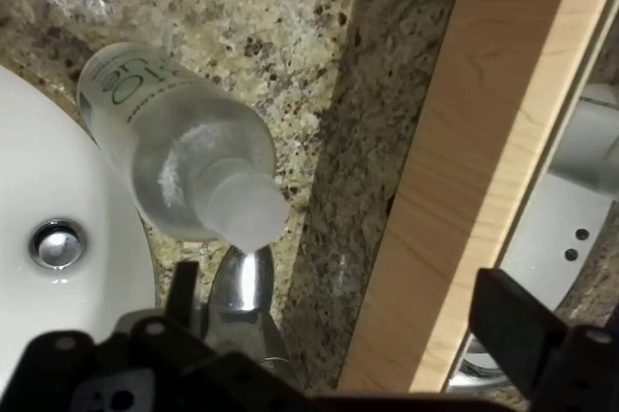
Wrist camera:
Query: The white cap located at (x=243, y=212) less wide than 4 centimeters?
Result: yes
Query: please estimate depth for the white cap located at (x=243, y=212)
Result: about 15 centimeters
